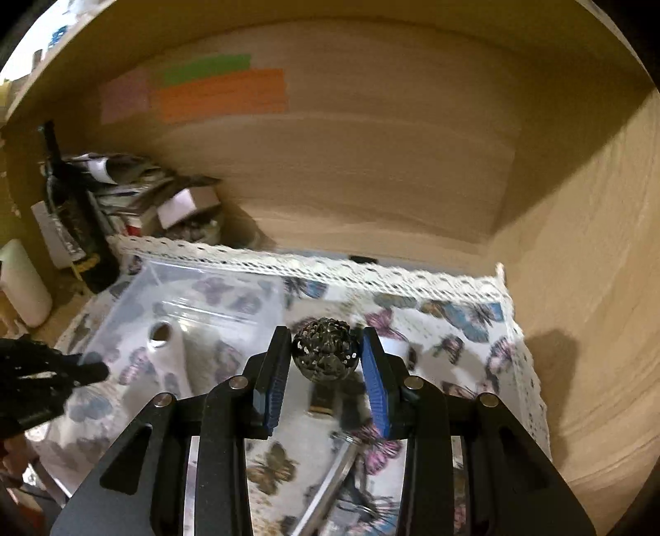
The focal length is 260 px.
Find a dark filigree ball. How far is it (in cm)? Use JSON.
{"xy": [324, 350], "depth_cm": 11.1}
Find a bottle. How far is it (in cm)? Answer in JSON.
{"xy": [104, 269], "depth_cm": 29.6}
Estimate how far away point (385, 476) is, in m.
0.160
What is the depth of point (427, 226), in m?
0.355
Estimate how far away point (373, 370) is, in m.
0.091
